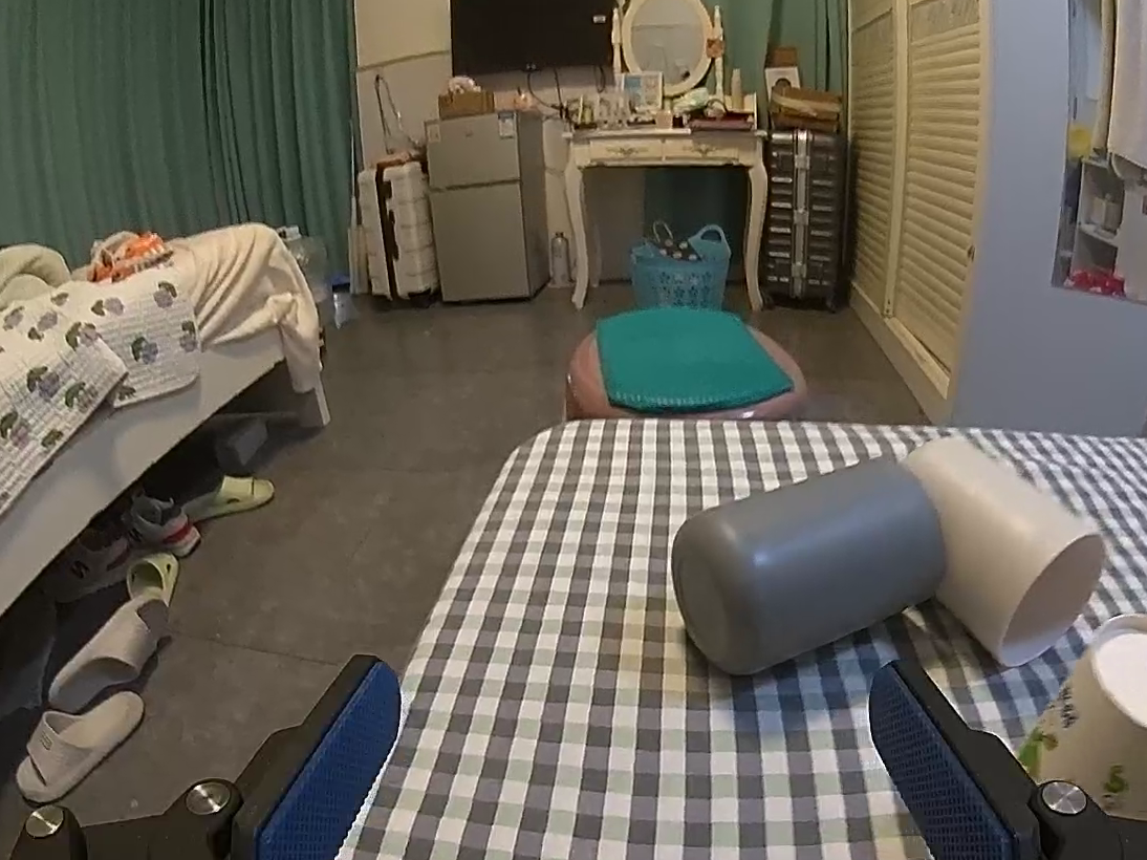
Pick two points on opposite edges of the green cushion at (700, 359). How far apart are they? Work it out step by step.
Physical size ≈ 18.9 cm
Endpoints: (600, 359), (773, 359)
Size in the image = 773 - 600 = 173 px
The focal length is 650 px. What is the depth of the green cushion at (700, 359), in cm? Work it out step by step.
Depth = focal length · physical size / size in the image = 650 · 18.9 / 173 = 71.0 cm
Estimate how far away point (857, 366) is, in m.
1.941
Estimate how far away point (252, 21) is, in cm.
231.8
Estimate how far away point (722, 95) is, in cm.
228.4
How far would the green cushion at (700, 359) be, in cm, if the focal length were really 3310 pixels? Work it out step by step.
Depth = focal length · physical size / size in the image = 3310 · 18.9 / 173 = 361.6 cm
